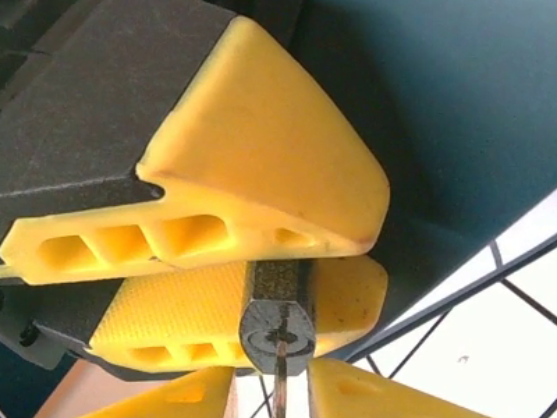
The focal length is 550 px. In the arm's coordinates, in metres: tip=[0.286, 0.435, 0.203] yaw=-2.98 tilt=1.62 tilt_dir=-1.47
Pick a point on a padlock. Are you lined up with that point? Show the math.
Padlock: at (275, 319)
Where the gripper would land, going straight down: (269, 391)
Gap right in the picture: about 0.010 m
Gap up in the picture: about 0.003 m
Picture right, in the arm's axes = (cos(yaw), sin(yaw)) = (cos(-2.98), sin(-2.98)) = (-0.987, -0.161)
Picture up, in the arm's axes = (-sin(yaw), cos(yaw)) = (0.161, -0.987)
Move = gap right * picture right + gap up * picture up = 0.010 * (-0.987, -0.161) + 0.003 * (0.161, -0.987) = (-0.009, -0.005) m
Goal = tip + move = (0.286, 0.435) + (-0.009, -0.005) = (0.277, 0.430) m
Length of the move = sqrt((-0.009)^2 + (-0.005)^2) = 0.010 m
Lined up (within 0.02 m)? 0.010 < 0.02, so yes
